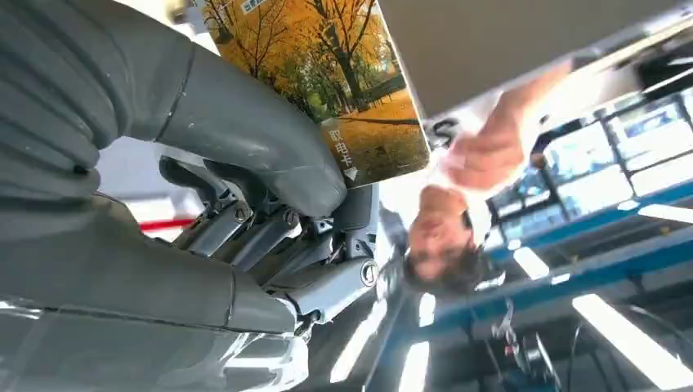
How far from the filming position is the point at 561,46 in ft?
0.932

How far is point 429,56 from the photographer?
320mm

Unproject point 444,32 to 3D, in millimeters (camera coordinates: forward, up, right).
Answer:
(320, 151, 88)

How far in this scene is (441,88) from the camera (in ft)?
1.019

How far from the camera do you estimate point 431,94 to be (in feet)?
1.025

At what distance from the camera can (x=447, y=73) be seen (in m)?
0.312

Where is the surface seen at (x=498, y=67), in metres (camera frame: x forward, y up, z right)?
(0.297, 0.111, 0.128)

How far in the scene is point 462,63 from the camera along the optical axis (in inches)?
12.16

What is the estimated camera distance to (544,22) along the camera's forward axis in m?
0.291

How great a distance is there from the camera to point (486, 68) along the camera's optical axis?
0.300 m

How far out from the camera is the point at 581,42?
0.915ft
